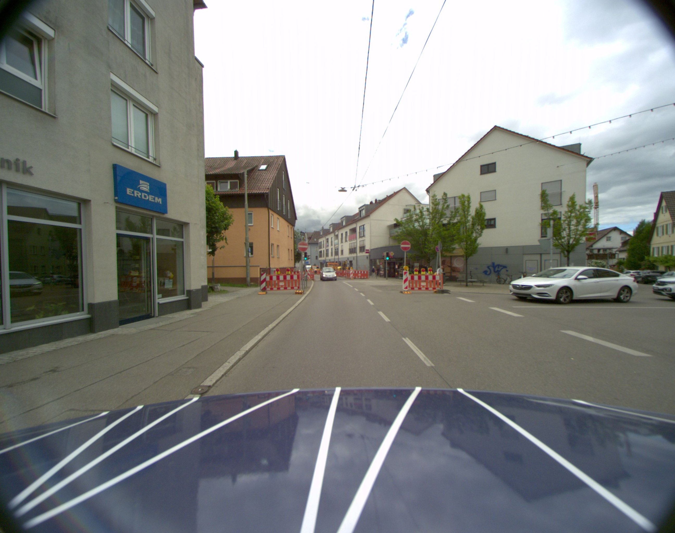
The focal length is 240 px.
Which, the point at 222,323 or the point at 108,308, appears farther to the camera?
the point at 222,323

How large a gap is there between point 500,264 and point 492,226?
4798 mm

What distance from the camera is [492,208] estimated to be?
2365 centimetres

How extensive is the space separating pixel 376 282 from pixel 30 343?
22.6m

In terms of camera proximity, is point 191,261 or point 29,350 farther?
point 191,261

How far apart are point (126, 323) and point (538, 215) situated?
29.3 meters

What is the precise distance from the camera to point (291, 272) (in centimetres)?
2845

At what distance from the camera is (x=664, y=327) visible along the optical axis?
615 centimetres

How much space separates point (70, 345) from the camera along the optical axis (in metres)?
4.95

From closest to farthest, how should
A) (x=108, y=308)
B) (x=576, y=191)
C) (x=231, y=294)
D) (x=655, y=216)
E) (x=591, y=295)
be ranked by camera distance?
(x=108, y=308), (x=591, y=295), (x=231, y=294), (x=576, y=191), (x=655, y=216)

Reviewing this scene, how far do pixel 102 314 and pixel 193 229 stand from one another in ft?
12.3

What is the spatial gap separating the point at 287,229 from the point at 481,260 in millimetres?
21002

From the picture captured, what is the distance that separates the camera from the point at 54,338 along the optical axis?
15.3 feet

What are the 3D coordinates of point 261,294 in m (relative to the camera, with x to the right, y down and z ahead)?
(-4.35, 1.43, 13.25)

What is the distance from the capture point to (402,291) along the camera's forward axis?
15567mm

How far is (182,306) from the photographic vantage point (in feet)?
25.9

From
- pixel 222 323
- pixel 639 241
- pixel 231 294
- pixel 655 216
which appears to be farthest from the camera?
pixel 639 241

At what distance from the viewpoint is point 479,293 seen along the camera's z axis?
1390cm

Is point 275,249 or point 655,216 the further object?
point 655,216

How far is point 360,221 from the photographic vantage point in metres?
45.0

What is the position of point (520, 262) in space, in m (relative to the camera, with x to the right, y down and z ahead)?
(17.21, -0.60, 22.48)

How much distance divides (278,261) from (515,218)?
2321cm

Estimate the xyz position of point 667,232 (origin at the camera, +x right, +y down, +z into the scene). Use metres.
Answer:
(43.59, -4.88, 31.40)
